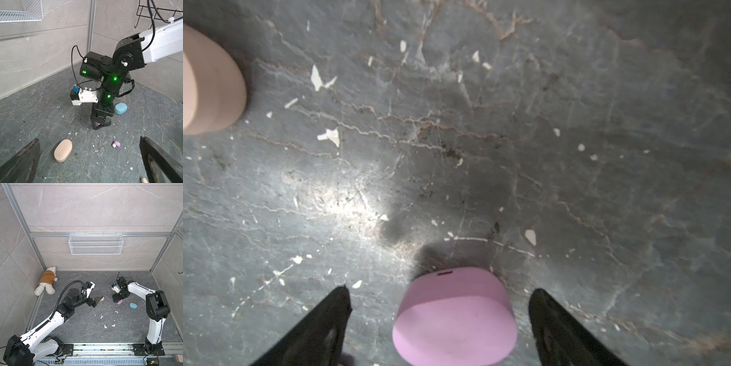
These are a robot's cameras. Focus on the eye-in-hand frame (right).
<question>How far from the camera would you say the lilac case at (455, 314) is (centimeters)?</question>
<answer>9.4</answer>
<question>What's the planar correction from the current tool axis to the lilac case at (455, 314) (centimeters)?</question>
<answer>right 0.8; down 0.6</answer>
